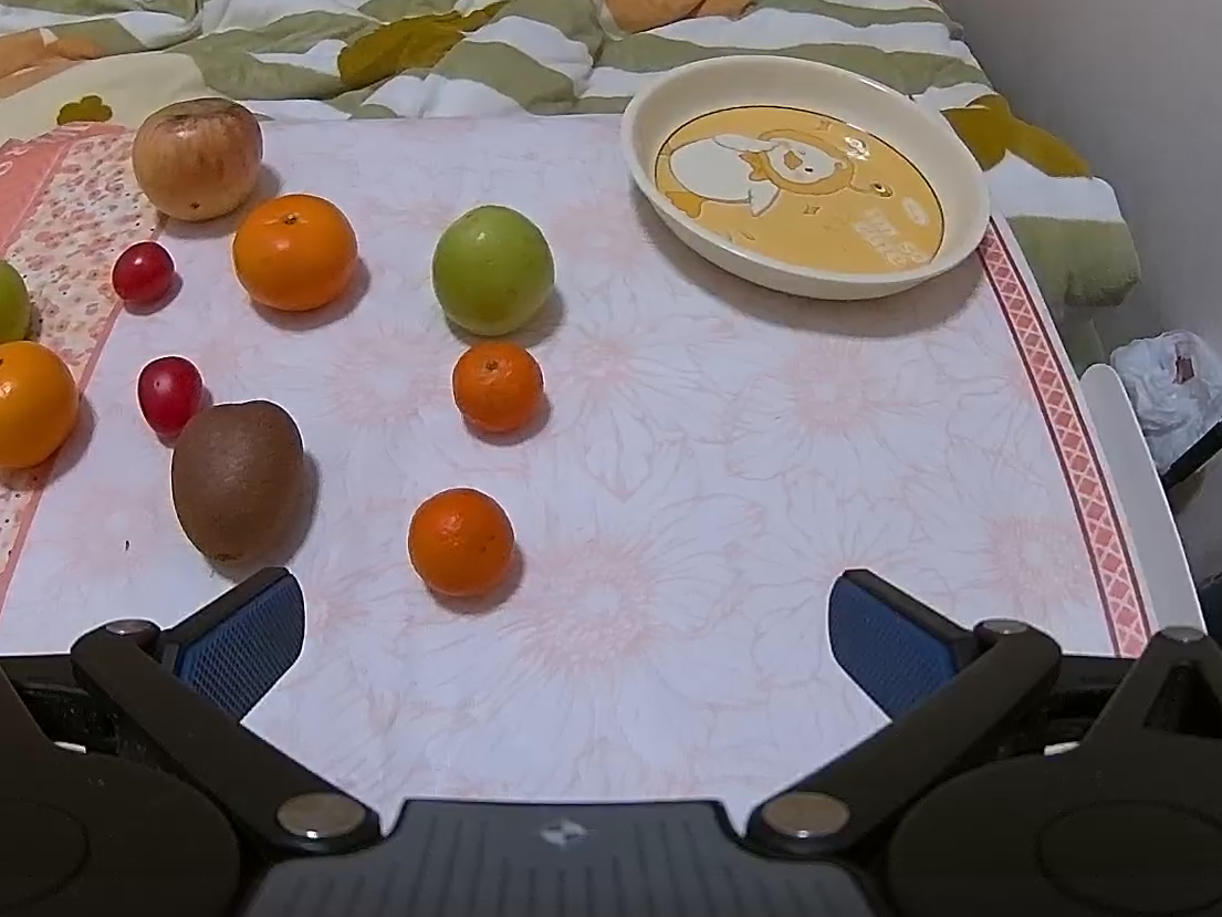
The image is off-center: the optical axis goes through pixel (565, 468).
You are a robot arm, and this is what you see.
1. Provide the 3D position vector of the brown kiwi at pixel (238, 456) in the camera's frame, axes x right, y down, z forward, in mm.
-115, 25, 280
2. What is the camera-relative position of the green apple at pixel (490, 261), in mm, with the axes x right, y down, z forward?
-29, -51, 337
